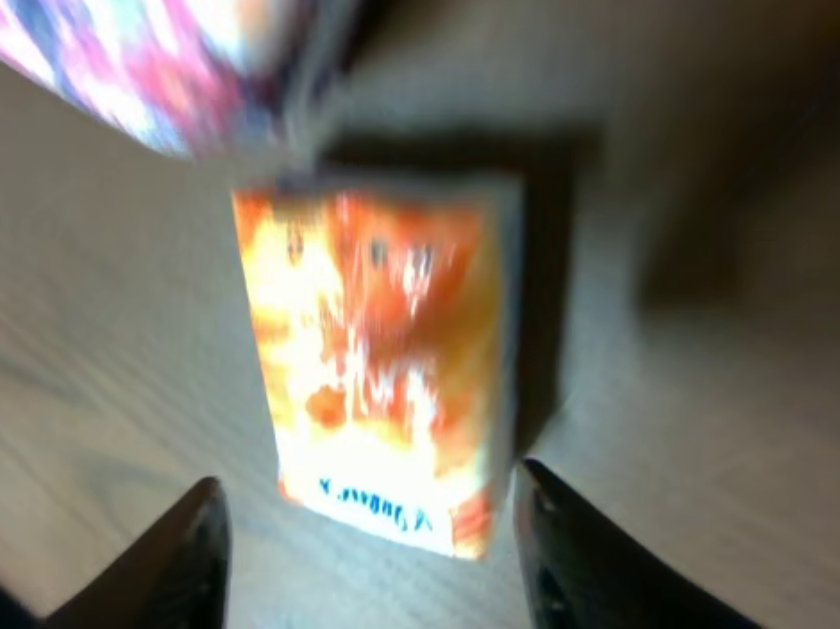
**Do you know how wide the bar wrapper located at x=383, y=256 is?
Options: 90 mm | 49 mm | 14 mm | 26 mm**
49 mm

